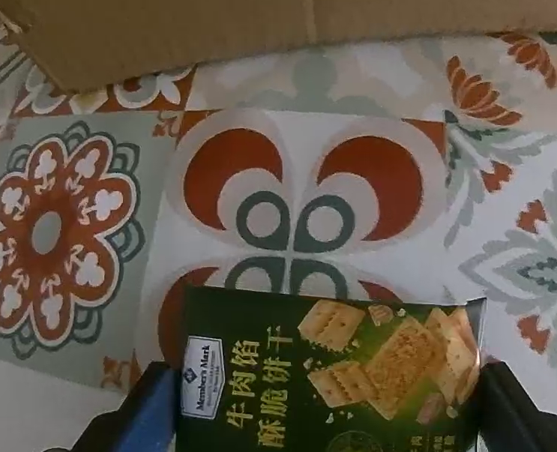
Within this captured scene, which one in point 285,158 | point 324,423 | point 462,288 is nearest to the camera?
point 324,423

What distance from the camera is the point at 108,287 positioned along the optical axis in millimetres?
142

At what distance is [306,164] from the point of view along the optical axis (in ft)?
0.475

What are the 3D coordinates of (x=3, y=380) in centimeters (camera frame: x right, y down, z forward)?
(-10.0, 5.4, 13.8)

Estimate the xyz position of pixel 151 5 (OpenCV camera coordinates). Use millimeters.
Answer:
(-41, -68, 129)

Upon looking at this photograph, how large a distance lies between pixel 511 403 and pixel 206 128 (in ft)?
0.411

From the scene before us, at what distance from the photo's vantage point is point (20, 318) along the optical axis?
0.145 m

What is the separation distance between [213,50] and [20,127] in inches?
3.62

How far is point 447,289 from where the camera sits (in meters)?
0.124

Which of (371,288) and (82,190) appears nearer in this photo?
(371,288)

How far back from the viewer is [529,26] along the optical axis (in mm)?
141

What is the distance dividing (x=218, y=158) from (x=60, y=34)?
7.0cm

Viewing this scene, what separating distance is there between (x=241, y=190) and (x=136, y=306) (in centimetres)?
4.9

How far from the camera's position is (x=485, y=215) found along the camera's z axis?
0.425ft

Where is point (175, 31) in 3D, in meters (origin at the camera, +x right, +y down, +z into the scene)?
(-0.036, -0.064, 0.142)

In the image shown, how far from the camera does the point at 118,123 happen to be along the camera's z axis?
16.4 cm

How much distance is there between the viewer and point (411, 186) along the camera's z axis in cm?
13.7

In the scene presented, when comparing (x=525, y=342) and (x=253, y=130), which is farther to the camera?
(x=253, y=130)

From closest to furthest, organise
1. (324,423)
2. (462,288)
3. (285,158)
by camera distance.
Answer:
(324,423)
(462,288)
(285,158)

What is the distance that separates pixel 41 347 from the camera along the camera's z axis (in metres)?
0.140

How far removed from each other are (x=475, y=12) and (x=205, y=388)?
0.145 metres

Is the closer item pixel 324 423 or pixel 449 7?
pixel 324 423

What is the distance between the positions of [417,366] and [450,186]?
2.35 inches
